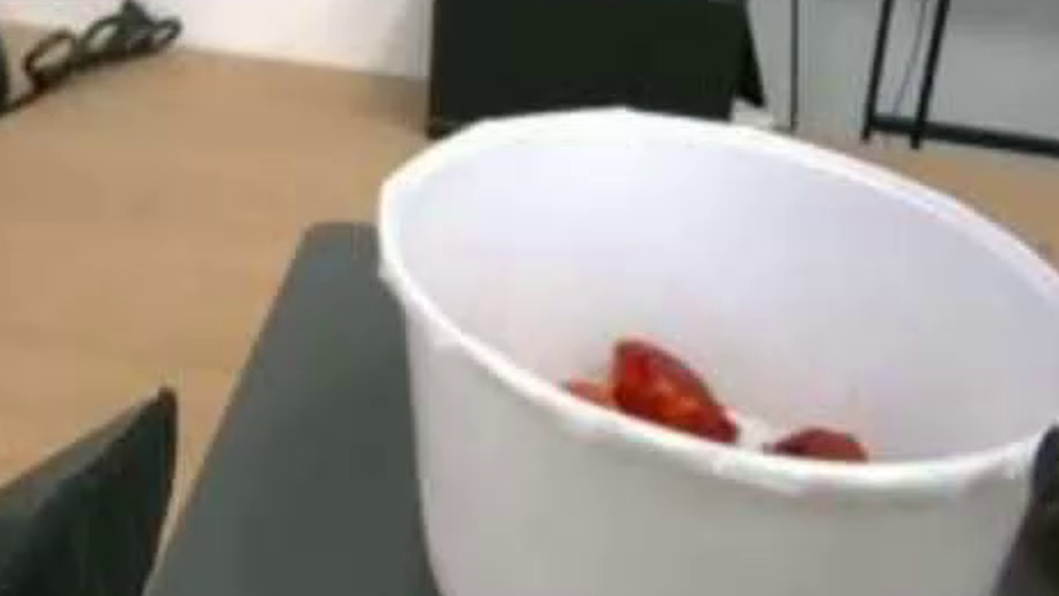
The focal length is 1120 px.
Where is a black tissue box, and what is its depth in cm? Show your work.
Pixel: (535, 28)
Edges: (434, 22), (743, 22)
Span in pixels = 743 − 434 = 309 px
Physical span ≈ 19.5 cm
Depth = focal length × physical span / span in pixels = 1120 × 19.5 / 309 = 70.7 cm
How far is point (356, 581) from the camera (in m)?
0.378
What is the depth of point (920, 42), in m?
3.000
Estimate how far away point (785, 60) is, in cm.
308.0
